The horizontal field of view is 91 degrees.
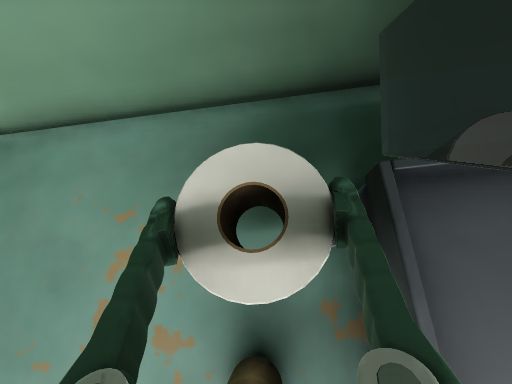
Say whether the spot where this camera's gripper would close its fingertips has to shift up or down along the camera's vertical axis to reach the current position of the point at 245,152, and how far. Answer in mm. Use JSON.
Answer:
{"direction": "up", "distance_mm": 38}

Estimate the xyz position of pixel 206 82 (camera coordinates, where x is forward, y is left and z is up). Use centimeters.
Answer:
(28.7, 5.6, 12.5)

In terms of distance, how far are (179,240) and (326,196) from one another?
0.093m

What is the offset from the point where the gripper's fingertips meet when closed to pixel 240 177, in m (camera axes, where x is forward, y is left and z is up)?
(-0.016, 0.008, 0.021)

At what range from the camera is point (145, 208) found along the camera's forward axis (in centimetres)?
28.3

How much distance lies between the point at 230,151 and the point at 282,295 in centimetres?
9.4

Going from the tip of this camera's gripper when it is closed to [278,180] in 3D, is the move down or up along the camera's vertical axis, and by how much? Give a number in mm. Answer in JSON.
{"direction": "up", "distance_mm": 19}

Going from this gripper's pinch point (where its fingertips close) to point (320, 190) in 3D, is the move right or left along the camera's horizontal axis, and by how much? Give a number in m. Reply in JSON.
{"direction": "right", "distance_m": 0.041}

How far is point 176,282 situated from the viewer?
0.257 meters

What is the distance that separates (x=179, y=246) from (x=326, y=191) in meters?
0.095

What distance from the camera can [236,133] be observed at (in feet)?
0.983

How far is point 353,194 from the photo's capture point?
0.151 m

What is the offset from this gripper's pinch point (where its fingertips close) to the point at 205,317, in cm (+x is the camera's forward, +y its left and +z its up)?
(6.9, 4.8, -11.1)

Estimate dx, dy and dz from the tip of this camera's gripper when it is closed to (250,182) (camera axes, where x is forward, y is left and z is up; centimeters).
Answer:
(-1.7, 0.2, 1.8)

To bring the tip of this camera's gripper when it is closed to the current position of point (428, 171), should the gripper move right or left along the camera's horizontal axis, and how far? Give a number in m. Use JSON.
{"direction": "right", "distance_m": 0.115}

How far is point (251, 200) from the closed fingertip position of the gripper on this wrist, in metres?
0.019

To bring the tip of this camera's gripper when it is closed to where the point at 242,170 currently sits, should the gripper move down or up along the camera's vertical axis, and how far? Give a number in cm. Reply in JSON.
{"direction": "up", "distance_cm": 2.5}

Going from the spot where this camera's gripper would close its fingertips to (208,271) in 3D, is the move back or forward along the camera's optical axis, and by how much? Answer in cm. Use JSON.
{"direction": "back", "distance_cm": 3.0}

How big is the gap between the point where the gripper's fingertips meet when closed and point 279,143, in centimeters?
13.6

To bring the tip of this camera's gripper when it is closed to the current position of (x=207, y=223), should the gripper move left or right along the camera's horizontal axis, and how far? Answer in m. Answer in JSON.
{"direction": "left", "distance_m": 0.028}
